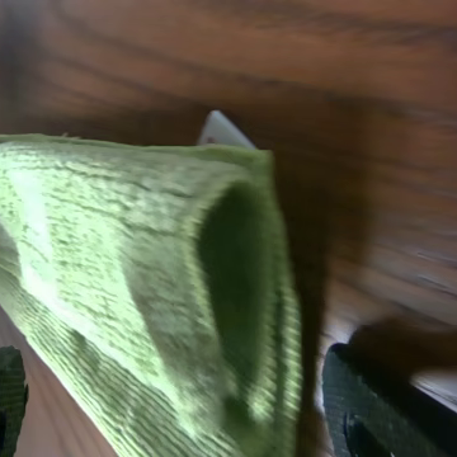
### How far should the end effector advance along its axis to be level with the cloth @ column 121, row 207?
2.3 cm.

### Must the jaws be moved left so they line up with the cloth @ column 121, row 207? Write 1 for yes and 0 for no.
1

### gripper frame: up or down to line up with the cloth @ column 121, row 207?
Up.

